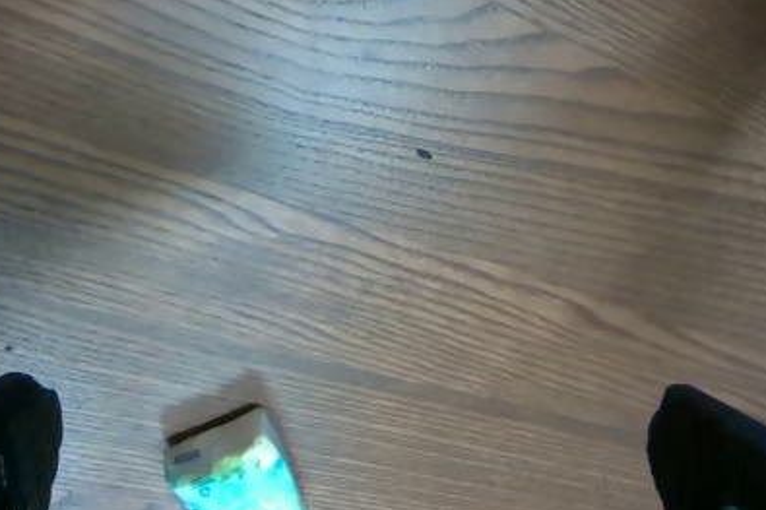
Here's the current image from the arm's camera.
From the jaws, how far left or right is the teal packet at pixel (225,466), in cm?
5.4 cm to the left
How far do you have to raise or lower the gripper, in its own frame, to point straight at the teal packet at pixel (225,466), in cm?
16.1 cm down
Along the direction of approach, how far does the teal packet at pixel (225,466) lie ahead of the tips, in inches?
4.9 in
